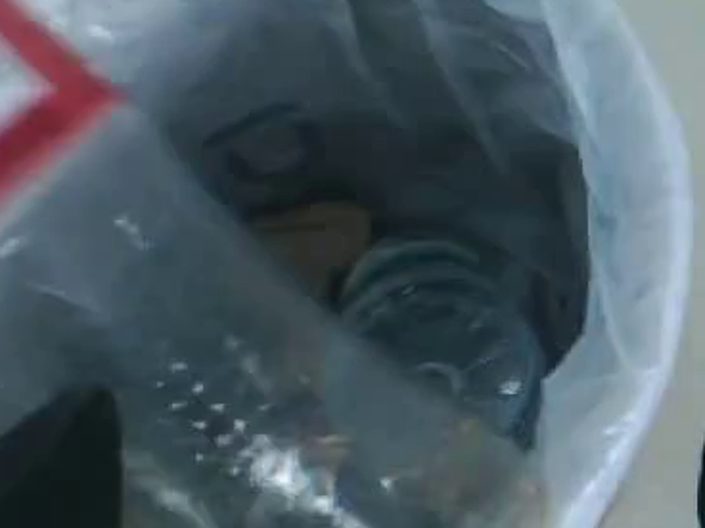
### What depth would a depth sensor at the camera report for the spot at x=608, y=201? A rough figure will do.
210 mm

### How far is the spot at x=562, y=469 from the spot at x=658, y=196? A rough figure will do.
63 mm

### What's the depth of the spot at x=658, y=196 in this frame? A rough figure will do.
206 mm

### Work out how far the spot at x=688, y=429 is from the spot at x=102, y=429. A rough figure will do.
65 mm

### Of the spot at x=688, y=429 and the spot at x=562, y=469, which lies nearer to the camera?
the spot at x=688, y=429

### Which is farther from the spot the photo was taken from, the spot at x=677, y=310 or the spot at x=102, y=429?
the spot at x=677, y=310

